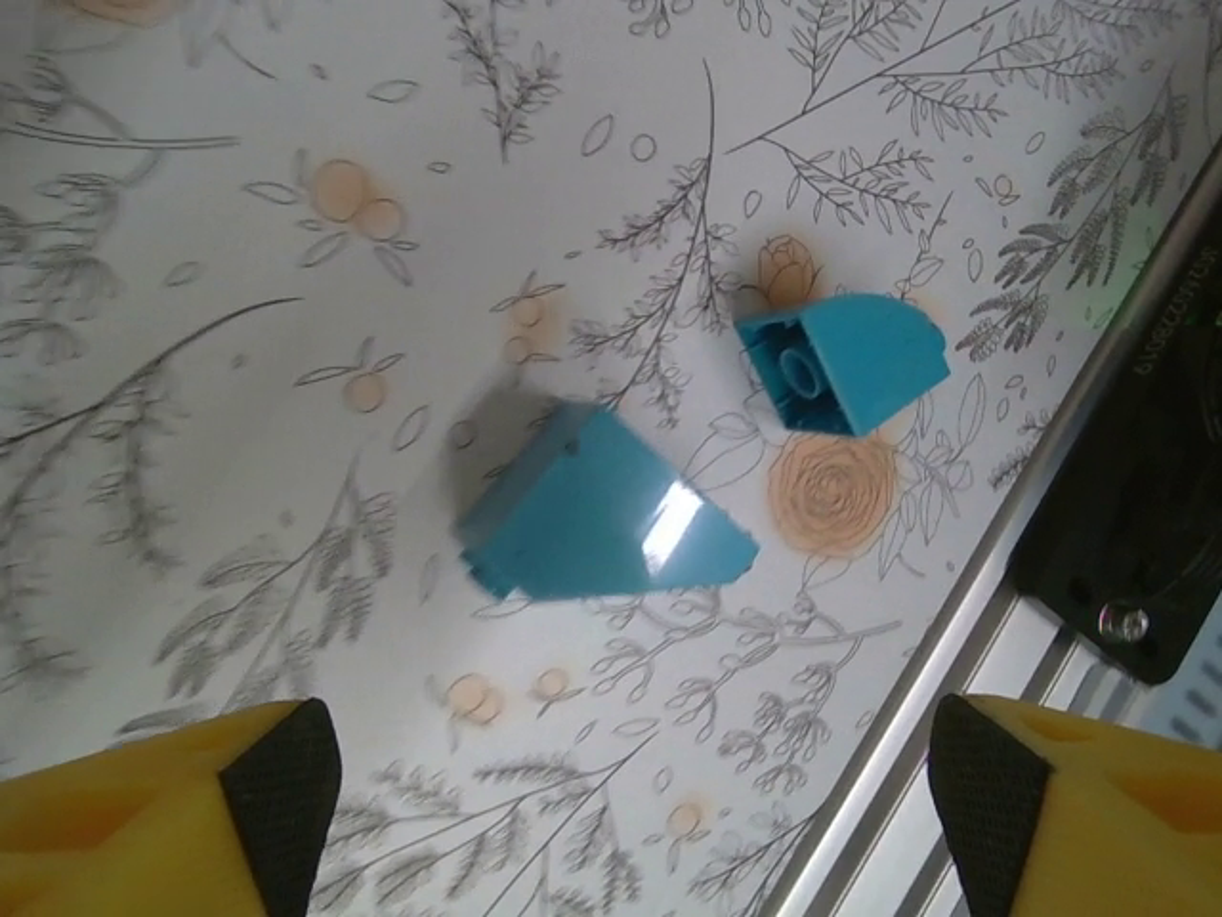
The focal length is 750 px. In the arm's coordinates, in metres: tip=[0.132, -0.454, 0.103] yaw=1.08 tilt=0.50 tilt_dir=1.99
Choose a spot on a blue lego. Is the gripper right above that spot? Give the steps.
Blue lego: at (587, 516)
Spot straight below the gripper: (541, 620)
Offset right in the picture ≈ 0.010 m
Offset up in the picture ≈ 0.020 m
Picture right, in the arm's axes = (cos(yaw), sin(yaw)) = (cos(1.08), sin(1.08)) = (0.471, 0.882)
Picture up, in the arm's axes = (-sin(yaw), cos(yaw)) = (-0.882, 0.471)
Move = offset right · picture right + offset up · picture up = 0.010 · (0.471, 0.882) + 0.020 · (-0.882, 0.471) = (-0.013, 0.018) m
Goal = tip + move = (0.132, -0.454) + (-0.013, 0.018) = (0.119, -0.436) m
Distance to move = √((-0.013)² + 0.018²) = 0.022 m
Lined up (within 0.02 m)? 0.022 ≥ 0.02, so no
